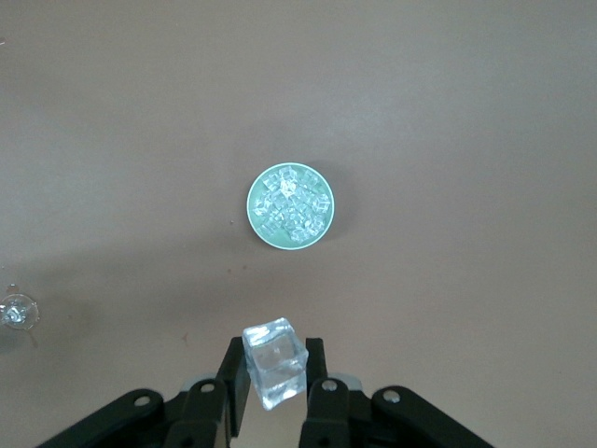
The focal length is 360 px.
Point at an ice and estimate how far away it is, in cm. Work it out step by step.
Location: (276, 355)
Endpoints: (263, 325), (291, 396)
Span in pixels = sqrt((291 - 263)^2 + (396 - 325)^2) = 76 px
Physical span: about 3.0 cm
Distance = focal length * physical span / span in pixels = 360 * 3.0 / 76 = 14.2 cm
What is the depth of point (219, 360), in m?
0.657
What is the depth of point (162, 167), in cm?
60.2
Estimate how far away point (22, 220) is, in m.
0.620
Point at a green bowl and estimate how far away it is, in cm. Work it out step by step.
Location: (281, 240)
Endpoints: (247, 206), (334, 206)
Span in pixels = 334 - 247 = 87 px
Physical span: about 13.5 cm
Distance = focal length * physical span / span in pixels = 360 * 13.5 / 87 = 55.9 cm
